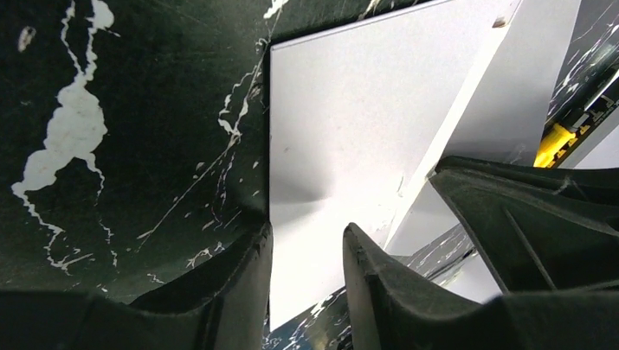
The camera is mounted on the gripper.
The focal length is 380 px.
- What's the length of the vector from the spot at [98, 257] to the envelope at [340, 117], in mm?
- About 84 millimetres apart.
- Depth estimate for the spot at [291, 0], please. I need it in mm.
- It's 83 millimetres away.
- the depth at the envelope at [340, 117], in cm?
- Close to 12.2 centimetres.
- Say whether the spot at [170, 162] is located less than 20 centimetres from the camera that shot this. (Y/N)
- Y.
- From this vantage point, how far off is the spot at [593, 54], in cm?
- 24.4 centimetres, roughly.
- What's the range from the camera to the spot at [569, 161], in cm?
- The depth is 36.3 centimetres.
